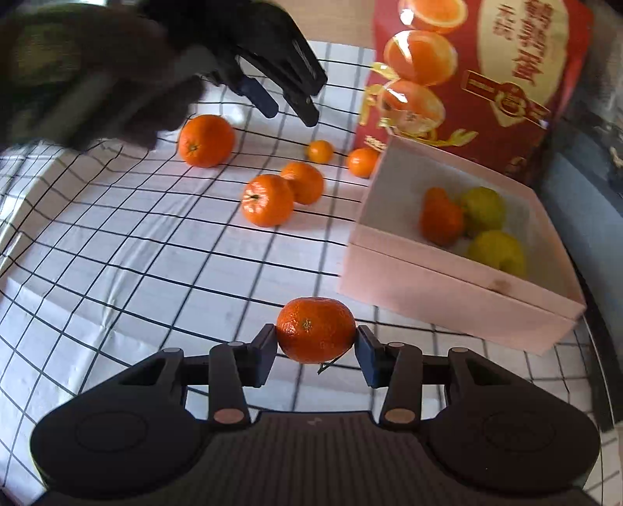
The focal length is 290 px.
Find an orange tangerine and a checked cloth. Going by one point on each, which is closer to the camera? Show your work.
Orange tangerine: pixel (316, 330), depth ≈ 11.9 cm
Checked cloth: pixel (156, 253), depth ≈ 22.9 cm
Comparison: 11.9 < 22.9
Answer: orange tangerine
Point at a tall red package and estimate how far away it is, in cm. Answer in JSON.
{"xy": [506, 78], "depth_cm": 22.0}
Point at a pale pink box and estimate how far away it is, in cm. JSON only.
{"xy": [448, 296], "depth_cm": 18.6}
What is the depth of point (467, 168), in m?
0.295
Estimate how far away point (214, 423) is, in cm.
5.3
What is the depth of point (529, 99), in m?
0.222
